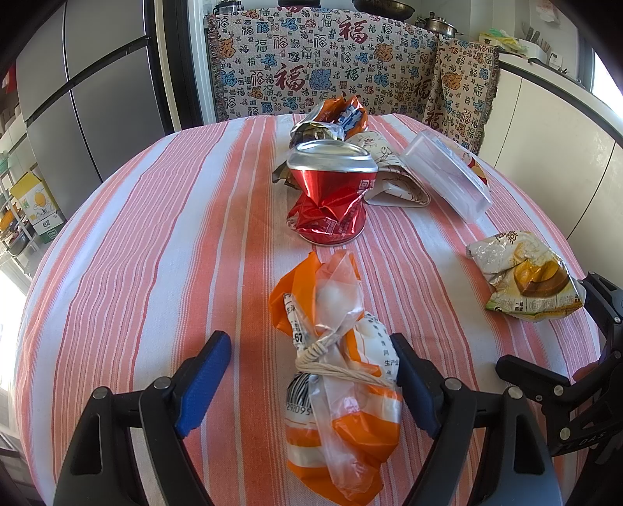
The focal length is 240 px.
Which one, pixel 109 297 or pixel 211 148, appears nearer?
pixel 109 297

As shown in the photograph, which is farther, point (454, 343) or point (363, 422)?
point (454, 343)

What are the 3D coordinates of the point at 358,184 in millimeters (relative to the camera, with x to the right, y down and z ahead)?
(30, -49, 128)

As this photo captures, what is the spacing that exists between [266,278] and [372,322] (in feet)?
0.234

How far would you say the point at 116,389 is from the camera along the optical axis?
0.093m

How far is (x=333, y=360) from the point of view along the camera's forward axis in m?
0.084

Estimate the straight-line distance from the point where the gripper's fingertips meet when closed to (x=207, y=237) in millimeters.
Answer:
98

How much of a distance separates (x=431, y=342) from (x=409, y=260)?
59mm

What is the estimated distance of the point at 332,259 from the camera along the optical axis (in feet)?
0.360

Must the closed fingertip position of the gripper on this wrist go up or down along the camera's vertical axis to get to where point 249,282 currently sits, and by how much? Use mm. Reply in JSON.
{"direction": "up", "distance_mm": 27}

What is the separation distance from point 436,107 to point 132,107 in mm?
1261

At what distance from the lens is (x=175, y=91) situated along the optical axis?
0.585m

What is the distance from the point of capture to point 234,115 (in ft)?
2.549

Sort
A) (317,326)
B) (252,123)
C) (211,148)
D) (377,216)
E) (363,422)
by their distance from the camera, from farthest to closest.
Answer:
(252,123), (211,148), (377,216), (317,326), (363,422)

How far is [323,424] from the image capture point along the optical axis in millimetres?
67

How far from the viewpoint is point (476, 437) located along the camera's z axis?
0.078 meters

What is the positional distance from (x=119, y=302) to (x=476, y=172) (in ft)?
1.182

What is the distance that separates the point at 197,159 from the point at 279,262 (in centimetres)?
19.7

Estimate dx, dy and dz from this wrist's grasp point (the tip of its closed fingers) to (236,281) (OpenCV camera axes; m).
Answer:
(-0.042, -0.028, 0.010)

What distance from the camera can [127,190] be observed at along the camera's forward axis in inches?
8.31

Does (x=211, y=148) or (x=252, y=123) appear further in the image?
(x=252, y=123)

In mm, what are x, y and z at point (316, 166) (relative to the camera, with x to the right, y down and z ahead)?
(6, -57, 124)

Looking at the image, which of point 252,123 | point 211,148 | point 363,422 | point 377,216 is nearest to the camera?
point 363,422

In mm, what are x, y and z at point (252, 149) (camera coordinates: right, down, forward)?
(-64, -144, 255)

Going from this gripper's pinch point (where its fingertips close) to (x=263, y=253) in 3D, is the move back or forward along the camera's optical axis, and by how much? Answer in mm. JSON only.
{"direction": "forward", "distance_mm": 23}

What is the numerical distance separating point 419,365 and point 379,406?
0.024 m

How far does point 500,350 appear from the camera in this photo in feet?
0.354
